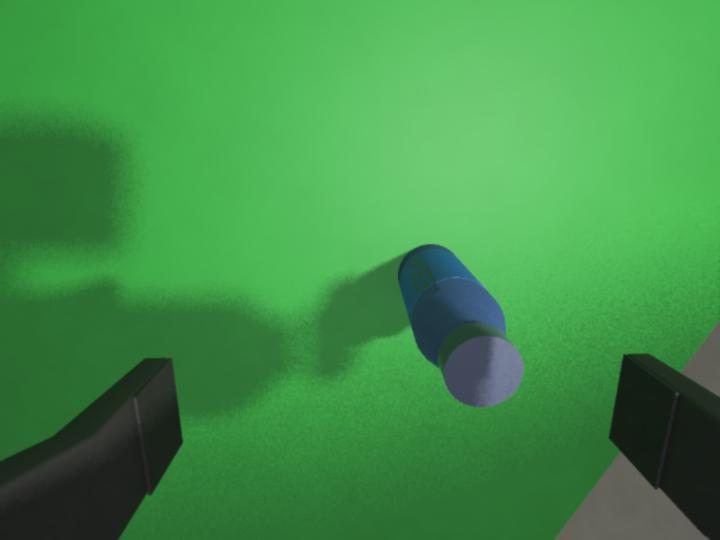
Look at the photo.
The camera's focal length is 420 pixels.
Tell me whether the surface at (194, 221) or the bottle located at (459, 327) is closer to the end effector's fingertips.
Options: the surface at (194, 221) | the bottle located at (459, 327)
the bottle located at (459, 327)
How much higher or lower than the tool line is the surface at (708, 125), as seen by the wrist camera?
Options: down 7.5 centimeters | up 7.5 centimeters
up 7.5 centimeters
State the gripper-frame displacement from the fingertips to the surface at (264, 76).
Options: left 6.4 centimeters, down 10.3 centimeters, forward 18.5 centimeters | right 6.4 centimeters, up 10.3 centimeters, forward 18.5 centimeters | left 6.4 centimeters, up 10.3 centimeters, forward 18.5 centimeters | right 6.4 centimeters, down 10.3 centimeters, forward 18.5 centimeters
left 6.4 centimeters, up 10.3 centimeters, forward 18.5 centimeters
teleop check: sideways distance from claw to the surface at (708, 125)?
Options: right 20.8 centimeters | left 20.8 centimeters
right 20.8 centimeters
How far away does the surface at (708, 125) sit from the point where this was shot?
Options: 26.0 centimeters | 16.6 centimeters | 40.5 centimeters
26.0 centimeters
